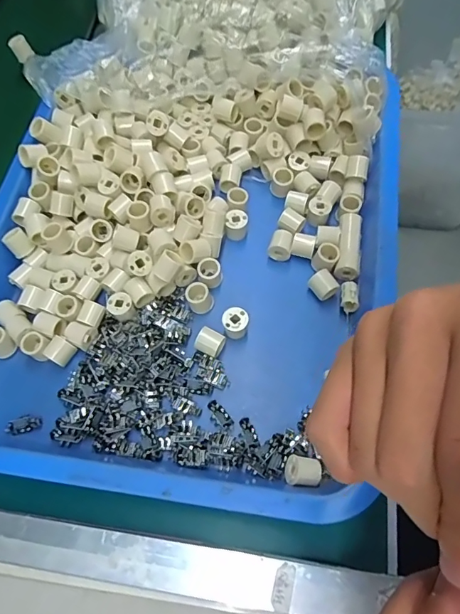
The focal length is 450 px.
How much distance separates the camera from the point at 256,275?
0.389 metres

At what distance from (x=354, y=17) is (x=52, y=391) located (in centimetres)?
45.4

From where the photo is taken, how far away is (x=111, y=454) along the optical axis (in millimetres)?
317

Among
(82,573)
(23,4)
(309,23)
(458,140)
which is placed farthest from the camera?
(458,140)

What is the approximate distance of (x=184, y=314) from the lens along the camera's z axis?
366 millimetres

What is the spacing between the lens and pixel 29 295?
37.5cm

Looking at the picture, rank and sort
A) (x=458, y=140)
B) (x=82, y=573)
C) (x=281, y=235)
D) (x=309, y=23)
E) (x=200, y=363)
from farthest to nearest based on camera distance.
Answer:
(x=458, y=140) → (x=309, y=23) → (x=281, y=235) → (x=200, y=363) → (x=82, y=573)

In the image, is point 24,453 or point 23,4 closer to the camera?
point 24,453

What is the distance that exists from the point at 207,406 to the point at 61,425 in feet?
0.362

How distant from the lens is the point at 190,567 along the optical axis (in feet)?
0.881

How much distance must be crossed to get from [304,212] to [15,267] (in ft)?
0.834

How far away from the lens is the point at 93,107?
0.455 meters

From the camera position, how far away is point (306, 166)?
423mm

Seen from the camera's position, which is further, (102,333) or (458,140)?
(458,140)

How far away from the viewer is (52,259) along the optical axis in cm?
38.9

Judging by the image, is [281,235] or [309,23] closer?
[281,235]

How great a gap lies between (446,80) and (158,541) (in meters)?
1.454

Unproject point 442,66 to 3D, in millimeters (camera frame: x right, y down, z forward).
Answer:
(610, -681, 1340)

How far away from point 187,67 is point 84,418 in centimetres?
35.7

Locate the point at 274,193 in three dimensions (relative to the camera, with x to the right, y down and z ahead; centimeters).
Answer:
(4.2, -10.3, 42.7)

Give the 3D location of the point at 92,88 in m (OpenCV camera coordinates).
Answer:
(-0.131, -0.204, 0.449)

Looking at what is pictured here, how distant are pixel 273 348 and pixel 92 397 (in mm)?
144

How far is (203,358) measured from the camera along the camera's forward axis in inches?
13.65
